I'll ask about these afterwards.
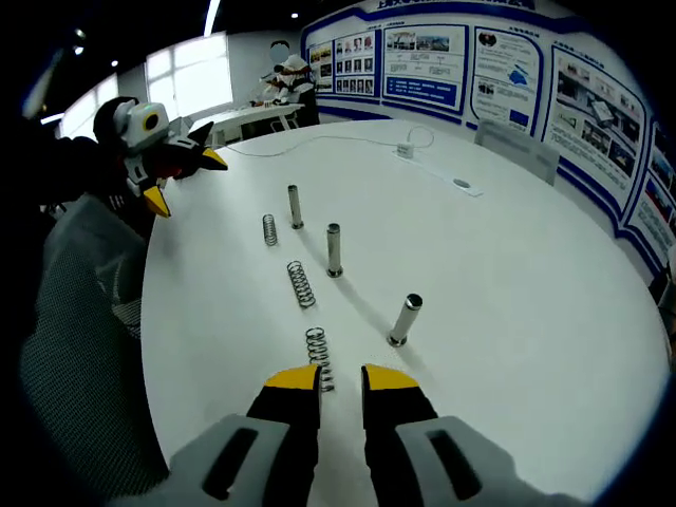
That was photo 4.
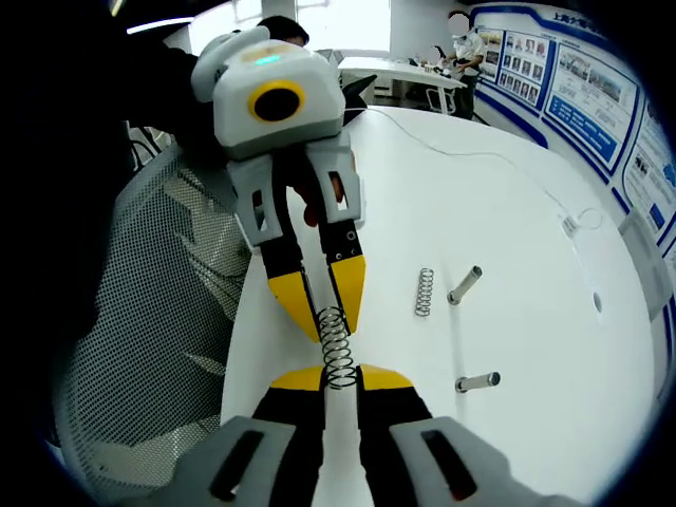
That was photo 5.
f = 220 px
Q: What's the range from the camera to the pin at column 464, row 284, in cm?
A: 19.2
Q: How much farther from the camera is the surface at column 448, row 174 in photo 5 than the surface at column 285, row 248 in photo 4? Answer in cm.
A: 10.1
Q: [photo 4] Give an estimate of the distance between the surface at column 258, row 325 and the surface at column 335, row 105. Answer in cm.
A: 396.7
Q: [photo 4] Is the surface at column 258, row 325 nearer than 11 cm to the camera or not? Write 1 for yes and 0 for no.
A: 0
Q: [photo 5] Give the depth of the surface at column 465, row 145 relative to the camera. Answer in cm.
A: 44.1
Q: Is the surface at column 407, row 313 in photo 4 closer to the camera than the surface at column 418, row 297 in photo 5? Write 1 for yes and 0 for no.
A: 1
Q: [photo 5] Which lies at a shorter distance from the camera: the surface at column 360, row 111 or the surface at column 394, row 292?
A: surface at column 394, row 292
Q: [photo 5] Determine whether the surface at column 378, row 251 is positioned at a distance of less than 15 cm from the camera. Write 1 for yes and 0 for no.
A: 0
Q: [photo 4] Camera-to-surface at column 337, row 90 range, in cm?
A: 288.6
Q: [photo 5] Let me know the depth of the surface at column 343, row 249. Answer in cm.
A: 13.3
